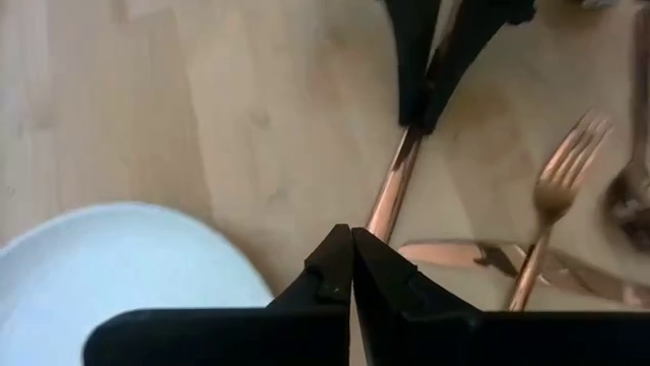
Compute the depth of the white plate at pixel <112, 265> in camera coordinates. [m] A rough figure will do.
Roughly 0.18 m
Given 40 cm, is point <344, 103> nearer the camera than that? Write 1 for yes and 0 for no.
1
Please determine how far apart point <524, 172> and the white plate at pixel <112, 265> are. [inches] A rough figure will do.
Roughly 9 in
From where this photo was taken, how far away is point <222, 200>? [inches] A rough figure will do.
Roughly 7 in
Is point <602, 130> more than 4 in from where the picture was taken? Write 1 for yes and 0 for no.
1
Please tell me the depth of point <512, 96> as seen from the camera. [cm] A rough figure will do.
Roughly 19 cm
